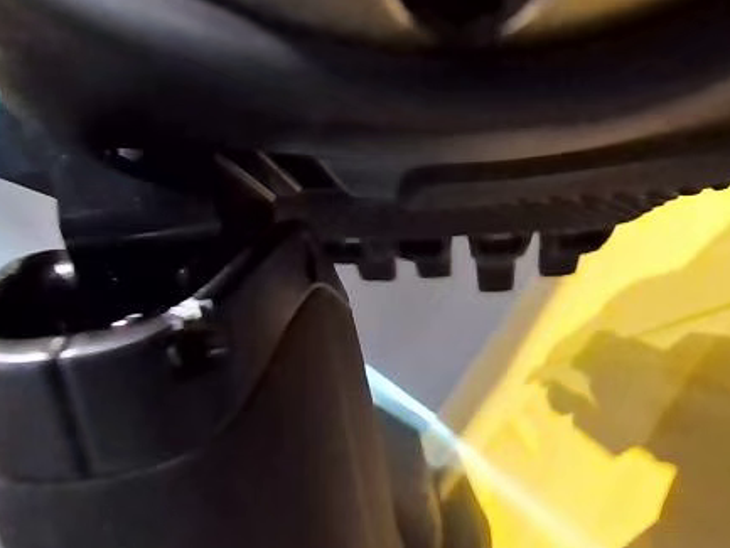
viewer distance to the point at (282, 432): 0.053 metres
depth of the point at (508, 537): 0.137 metres
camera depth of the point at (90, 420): 0.042 metres
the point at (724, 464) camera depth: 0.084 metres
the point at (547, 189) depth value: 0.065 metres
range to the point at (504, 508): 0.147 metres
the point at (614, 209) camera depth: 0.069 metres
